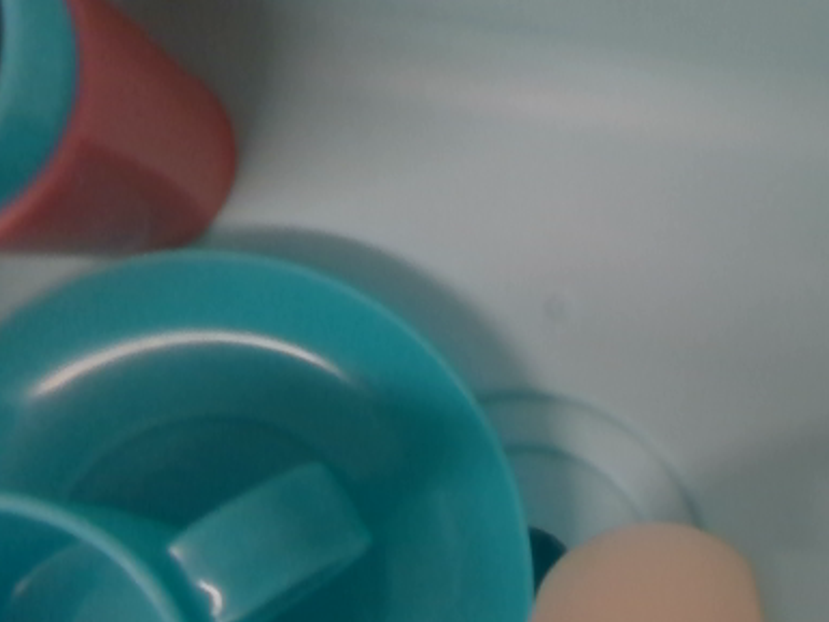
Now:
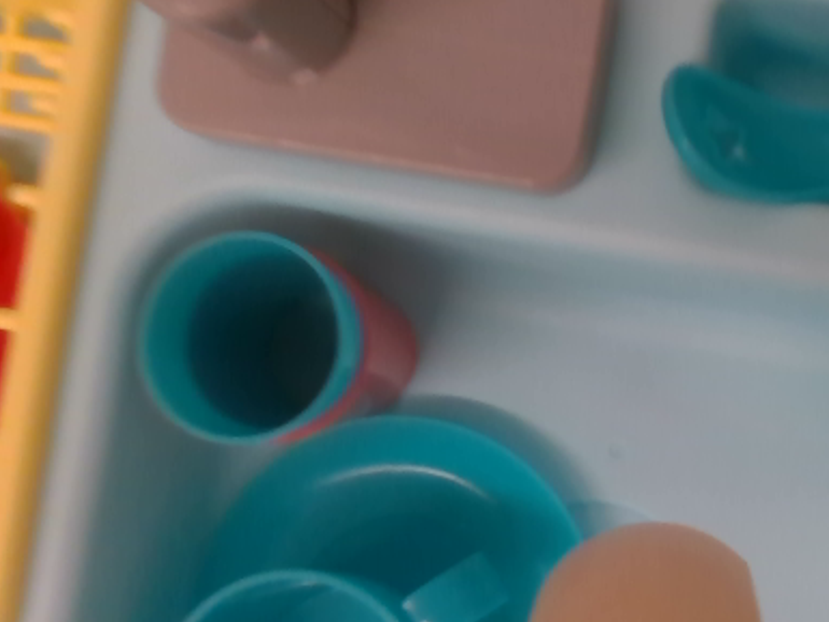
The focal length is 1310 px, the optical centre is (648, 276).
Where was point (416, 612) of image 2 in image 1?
[192, 562]
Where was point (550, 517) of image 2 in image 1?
[449, 411]
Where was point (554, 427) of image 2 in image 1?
[460, 273]
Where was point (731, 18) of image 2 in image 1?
out of view
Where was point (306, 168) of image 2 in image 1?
out of view
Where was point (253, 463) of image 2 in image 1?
out of view
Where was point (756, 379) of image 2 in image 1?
[784, 191]
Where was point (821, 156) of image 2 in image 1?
out of view
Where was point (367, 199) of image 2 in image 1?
out of view
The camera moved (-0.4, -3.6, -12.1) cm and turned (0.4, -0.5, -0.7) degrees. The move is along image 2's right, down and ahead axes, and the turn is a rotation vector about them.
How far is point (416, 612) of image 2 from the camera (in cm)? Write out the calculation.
Same point in image 1: (192, 562)
Lens distortion: small
Without the rotation = (192, 562) rotated by (-0.4, 0.5, 0.7) degrees = (201, 565)
Parallax in x = 201 - 416 = -215 px
Pixels from centre = 201 - 648 = -447 px
Depth = (focal length * move right - pixels from centre * move ahead) / parallax = (1310 * (-0.4) - (-447) * (-12.1)) / (-215) = (-524 - 5408.7) / (-215) = -5932.7 / (-215) = 27.6 cm
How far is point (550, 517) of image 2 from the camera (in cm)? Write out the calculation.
Same point in image 1: (449, 411)
Lens distortion: small
Without the rotation = (449, 411) rotated by (-0.4, 0.5, 0.7) degrees = (459, 418)
Parallax in y = 418 - 517 = -99 px
Pixels from centre = 418 - 276 = 142 px
Depth = (focal length * move down - pixels from centre * move ahead) / parallax = (1310 * (-3.6) - 142 * (-12.1)) / (-99) = (-4716 - (-1718.2)) / (-99) = -2997.8 / (-99) = 30.3 cm
